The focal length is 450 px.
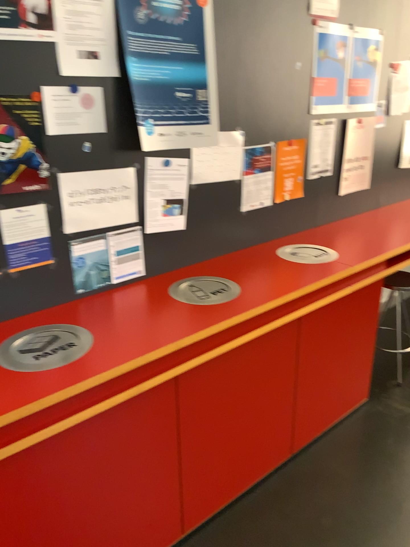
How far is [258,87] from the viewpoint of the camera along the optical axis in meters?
2.01

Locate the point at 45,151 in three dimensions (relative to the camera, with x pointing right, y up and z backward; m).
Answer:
(-0.52, 0.38, -1.48)

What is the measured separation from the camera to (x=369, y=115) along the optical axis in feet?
8.45

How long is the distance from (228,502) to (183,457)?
42 cm

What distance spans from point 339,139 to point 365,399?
1431 millimetres

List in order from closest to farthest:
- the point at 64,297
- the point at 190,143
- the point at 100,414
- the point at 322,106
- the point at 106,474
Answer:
1. the point at 100,414
2. the point at 106,474
3. the point at 64,297
4. the point at 190,143
5. the point at 322,106

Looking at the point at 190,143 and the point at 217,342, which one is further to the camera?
the point at 190,143

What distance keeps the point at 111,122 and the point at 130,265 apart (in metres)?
0.55

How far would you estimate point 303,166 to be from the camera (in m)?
2.38

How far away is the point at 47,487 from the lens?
125 centimetres

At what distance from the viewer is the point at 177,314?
1.59 m

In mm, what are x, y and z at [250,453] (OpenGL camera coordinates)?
(188, -764, -1871)

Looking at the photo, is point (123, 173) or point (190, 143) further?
point (190, 143)

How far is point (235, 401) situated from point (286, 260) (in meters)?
0.69

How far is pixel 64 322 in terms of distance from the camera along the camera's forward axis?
1.53 metres

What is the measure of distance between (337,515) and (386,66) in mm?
2310

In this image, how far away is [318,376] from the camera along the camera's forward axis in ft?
6.79

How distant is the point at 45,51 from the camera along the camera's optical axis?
1.40m

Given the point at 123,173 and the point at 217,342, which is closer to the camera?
the point at 217,342

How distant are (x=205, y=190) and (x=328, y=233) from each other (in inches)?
32.9

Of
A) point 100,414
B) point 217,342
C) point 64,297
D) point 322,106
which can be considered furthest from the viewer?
point 322,106

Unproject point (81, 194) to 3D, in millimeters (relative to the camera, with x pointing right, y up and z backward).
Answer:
(-434, 257, -1601)

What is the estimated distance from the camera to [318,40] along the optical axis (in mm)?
2182
